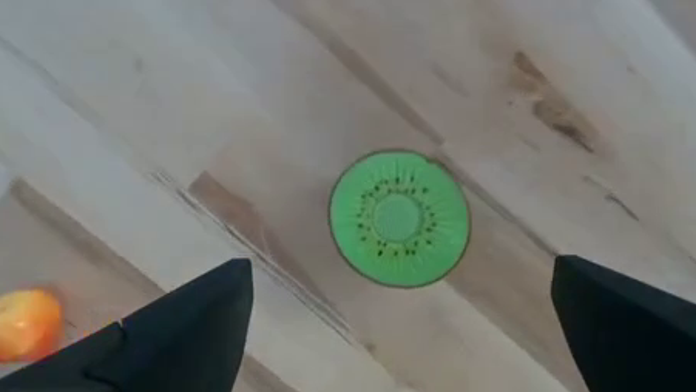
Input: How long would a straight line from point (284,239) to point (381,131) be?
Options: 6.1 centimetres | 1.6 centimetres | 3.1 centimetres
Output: 6.1 centimetres
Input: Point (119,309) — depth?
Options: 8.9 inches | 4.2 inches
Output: 8.9 inches
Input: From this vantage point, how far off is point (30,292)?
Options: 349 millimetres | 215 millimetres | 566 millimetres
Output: 215 millimetres
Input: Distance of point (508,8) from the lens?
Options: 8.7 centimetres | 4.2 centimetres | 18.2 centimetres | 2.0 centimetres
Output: 18.2 centimetres
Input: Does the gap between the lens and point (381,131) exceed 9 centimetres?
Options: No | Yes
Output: Yes
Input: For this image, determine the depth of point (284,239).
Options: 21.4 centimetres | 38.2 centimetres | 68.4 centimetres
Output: 21.4 centimetres
